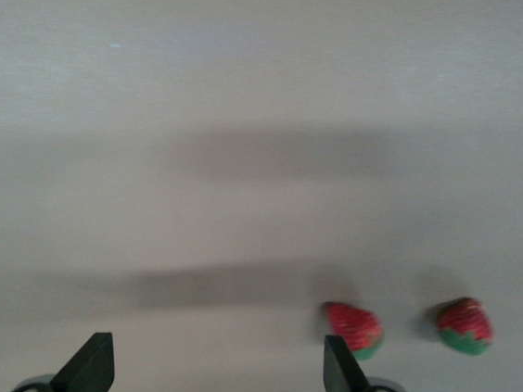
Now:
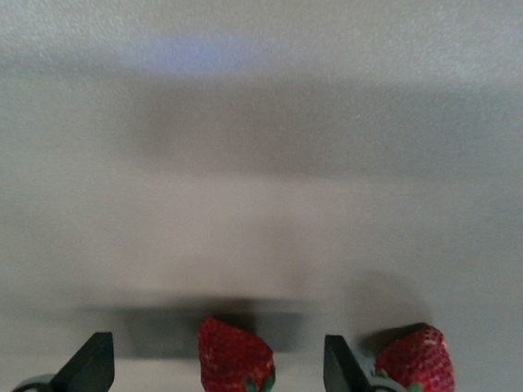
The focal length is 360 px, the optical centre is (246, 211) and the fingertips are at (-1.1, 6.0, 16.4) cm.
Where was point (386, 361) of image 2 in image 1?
[446, 321]
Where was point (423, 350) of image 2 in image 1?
[468, 312]
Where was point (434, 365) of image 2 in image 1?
[478, 319]
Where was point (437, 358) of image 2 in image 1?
[479, 315]
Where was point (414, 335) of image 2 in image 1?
[461, 304]
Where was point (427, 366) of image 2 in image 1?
[474, 320]
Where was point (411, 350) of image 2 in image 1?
[462, 312]
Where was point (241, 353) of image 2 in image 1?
[362, 320]
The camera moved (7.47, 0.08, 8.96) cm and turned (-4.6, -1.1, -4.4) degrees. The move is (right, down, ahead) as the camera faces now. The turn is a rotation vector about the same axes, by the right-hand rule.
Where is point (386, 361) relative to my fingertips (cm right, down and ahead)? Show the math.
Same point in image 1: (446, 321)
Lens distortion: small
Corrected for the turn = (446, 321) rotated by (4.6, 1.1, 4.4) degrees = (443, 306)
Shift in x = 443 - 386 = 57 px
Pixels from centre = 443 - 246 = 197 px
Depth = (focal length · move right - pixels from centre · move ahead) / shift = (360 · 7.47 - 197 · 8.96) / 57 = (2689.2 - 1765.12) / 57 = 924.08 / 57 = 16.2 cm
Right of the camera = (x - centre x) · depth / focal length = (386 - 246) · 16.2 / 360 = 6.3 cm
Down from the camera = (y - centre y) · depth / focal length = (361 - 211) · 16.2 / 360 = 6.8 cm
Offset = (right, down, depth) - fingertips = (6.3, 6.8, 16.2) - (-1.1, 6.0, 16.4) = (7.4, 0.8, -0.2) cm
Between the fingers? no
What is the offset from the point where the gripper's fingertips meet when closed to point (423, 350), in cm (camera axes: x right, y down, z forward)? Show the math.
Same point in image 1: (468, 312)
Lens distortion: small
Corrected for the turn = (468, 312) rotated by (4.6, 1.1, 4.4) degrees = (466, 299)
Shift in y = 299 - 350 = -51 px
Pixels from centre = 299 - 211 = 88 px
Depth = (focal length · move down - pixels from centre · move ahead) / shift = (360 · 0.08 - 88 · 8.96) / (-51) = (28.8 - 788.48) / (-51) = -759.68 / (-51) = 14.9 cm
Right of the camera = (x - centre x) · depth / focal length = (423 - 246) · 14.9 / 360 = 7.3 cm
Down from the camera = (y - centre y) · depth / focal length = (350 - 211) · 14.9 / 360 = 5.8 cm
Offset = (right, down, depth) - fingertips = (7.3, 5.8, 14.9) - (-1.1, 6.0, 16.4) = (8.4, -0.2, -1.5) cm
Between the fingers? no
